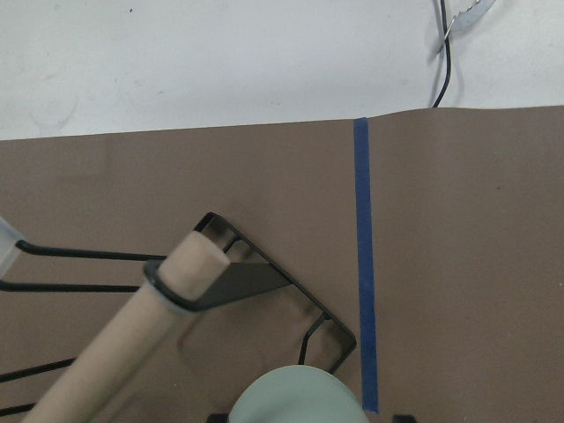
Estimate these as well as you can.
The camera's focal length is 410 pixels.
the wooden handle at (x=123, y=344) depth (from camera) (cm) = 11
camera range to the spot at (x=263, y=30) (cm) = 42
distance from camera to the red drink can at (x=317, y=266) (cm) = Not in this picture
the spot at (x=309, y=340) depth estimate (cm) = 28
